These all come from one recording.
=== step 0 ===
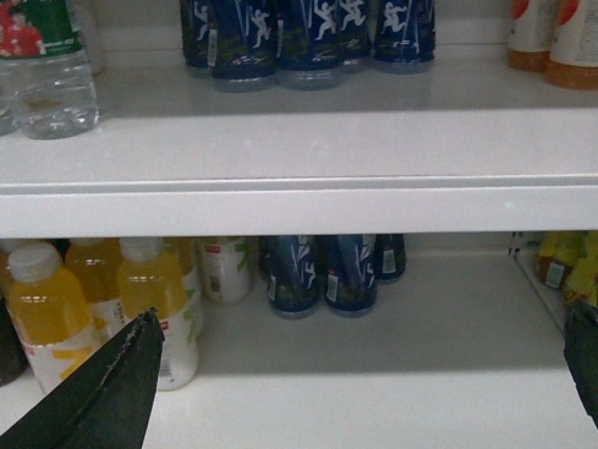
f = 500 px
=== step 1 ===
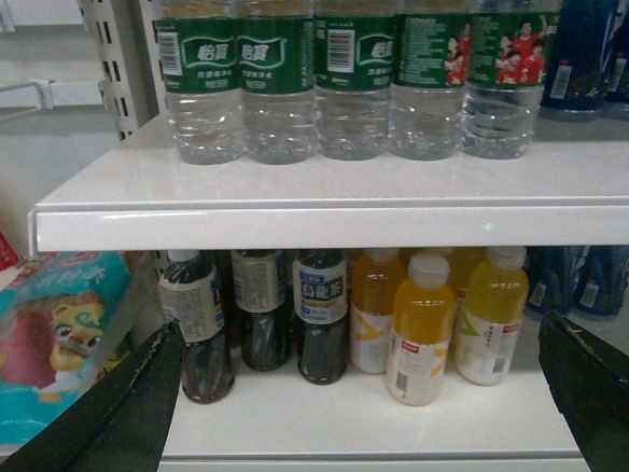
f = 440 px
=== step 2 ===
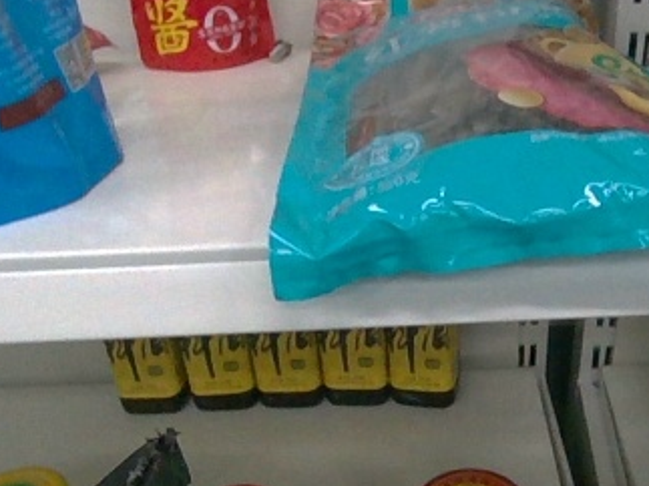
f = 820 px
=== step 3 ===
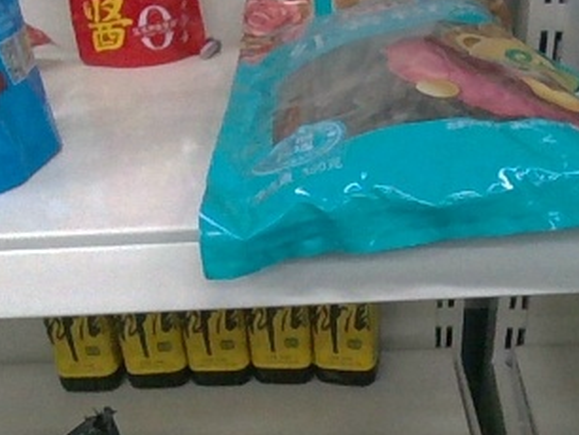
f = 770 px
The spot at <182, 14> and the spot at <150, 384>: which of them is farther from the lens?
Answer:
the spot at <150, 384>
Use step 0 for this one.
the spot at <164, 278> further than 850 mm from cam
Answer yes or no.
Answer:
no
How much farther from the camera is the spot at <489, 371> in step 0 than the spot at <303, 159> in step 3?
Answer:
242 mm
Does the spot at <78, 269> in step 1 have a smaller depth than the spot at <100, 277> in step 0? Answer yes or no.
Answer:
no
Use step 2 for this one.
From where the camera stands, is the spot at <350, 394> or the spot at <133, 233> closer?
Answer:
the spot at <133, 233>
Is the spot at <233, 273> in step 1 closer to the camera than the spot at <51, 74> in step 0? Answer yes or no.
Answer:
no
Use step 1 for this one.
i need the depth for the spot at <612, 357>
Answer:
81 mm
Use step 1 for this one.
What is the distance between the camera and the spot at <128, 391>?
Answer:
74 mm
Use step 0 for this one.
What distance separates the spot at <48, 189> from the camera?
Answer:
321 mm
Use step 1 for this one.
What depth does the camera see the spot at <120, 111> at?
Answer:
638 mm
